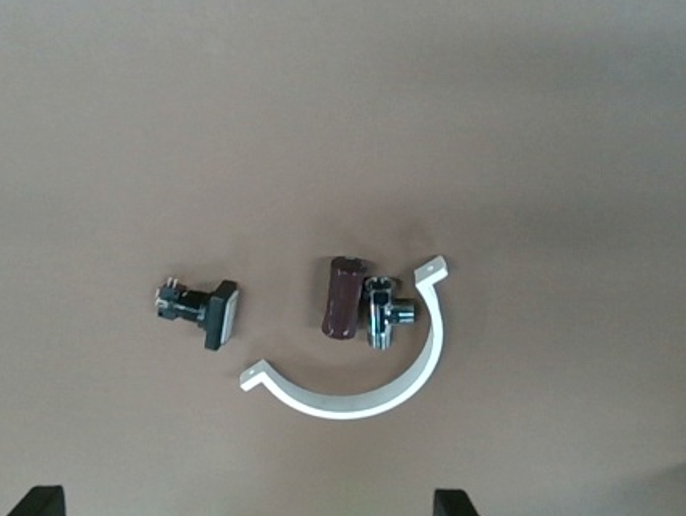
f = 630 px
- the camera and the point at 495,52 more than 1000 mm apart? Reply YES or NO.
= NO
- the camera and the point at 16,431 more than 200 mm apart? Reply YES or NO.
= YES
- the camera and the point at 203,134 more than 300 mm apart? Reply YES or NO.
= YES
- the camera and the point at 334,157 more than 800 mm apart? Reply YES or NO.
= NO
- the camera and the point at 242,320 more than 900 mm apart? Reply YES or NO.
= NO
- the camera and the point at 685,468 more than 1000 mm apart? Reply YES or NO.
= NO
